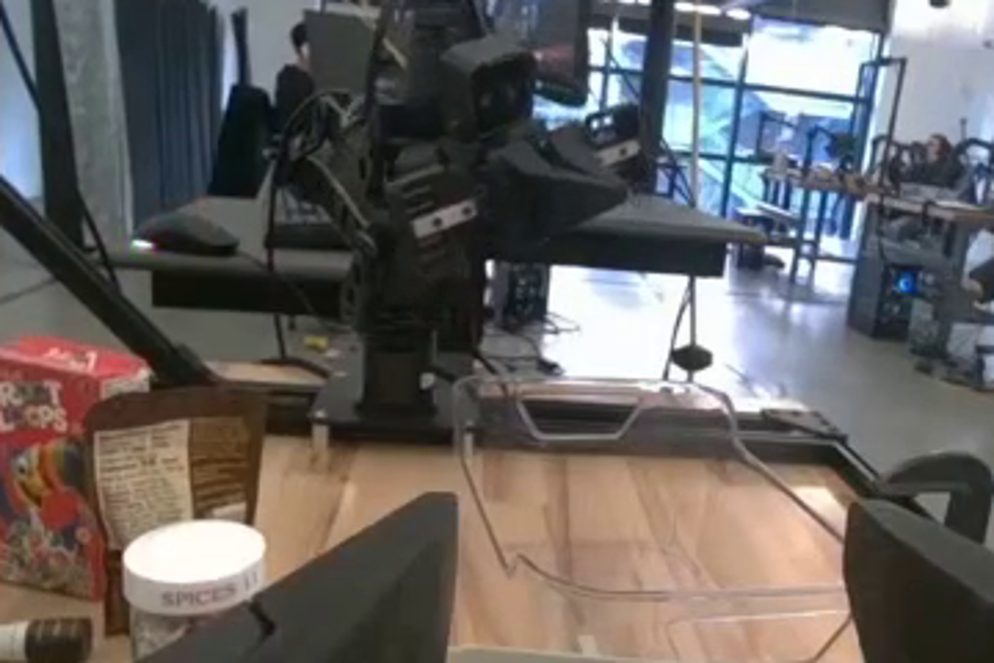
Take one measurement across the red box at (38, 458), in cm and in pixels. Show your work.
Real size ≈ 12.5 cm
Endpoints: (14, 581), (62, 340)
Apparent size = √((62 - 14)² + (581 - 340)²) = 246 px
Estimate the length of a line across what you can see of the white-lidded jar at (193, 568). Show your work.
Real size ≈ 4.6 cm
Endpoints: (129, 603), (258, 534)
Apparent size = √((258 - 129)² + (603 - 534)²) = 146 px
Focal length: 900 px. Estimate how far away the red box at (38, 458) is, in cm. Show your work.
Depth = focal length × real size / apparent size = 900 × 12.5 / 246 = 45.7 cm
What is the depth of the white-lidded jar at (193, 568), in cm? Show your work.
Depth = focal length × real size / apparent size = 900 × 4.6 / 146 = 28.4 cm
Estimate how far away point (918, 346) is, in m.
4.888
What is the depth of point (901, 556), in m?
0.091
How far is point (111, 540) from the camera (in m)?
0.447
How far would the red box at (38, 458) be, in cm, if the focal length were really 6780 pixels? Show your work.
Depth = focal length × real size / apparent size = 6780 × 12.5 / 246 = 344.5 cm
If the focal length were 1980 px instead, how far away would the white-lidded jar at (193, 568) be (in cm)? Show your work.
Depth = focal length × real size / apparent size = 1980 × 4.6 / 146 = 62.4 cm
